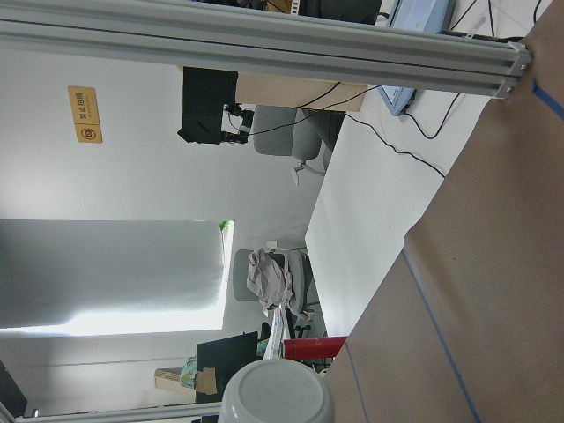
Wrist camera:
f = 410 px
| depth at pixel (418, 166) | 96.4 centimetres |
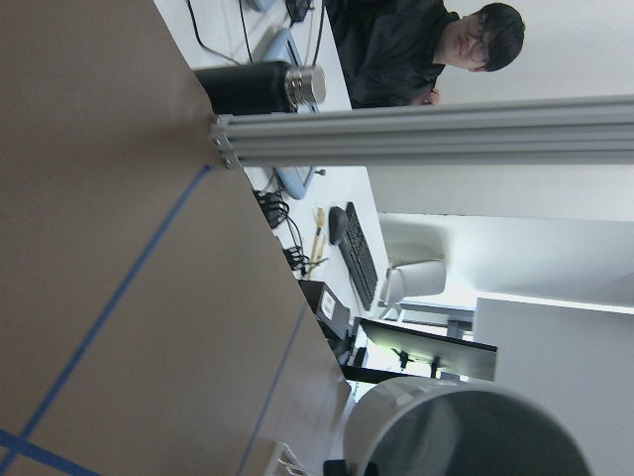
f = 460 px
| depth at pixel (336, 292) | 133.7 centimetres |
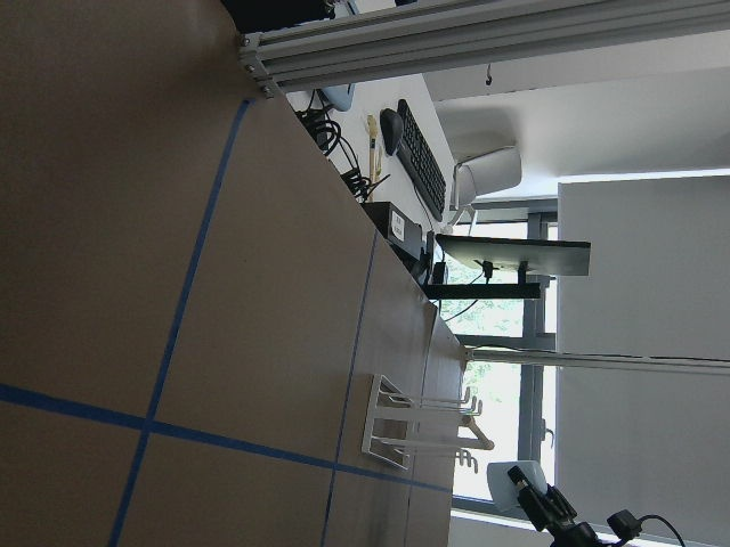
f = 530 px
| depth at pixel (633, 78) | 212.0 centimetres |
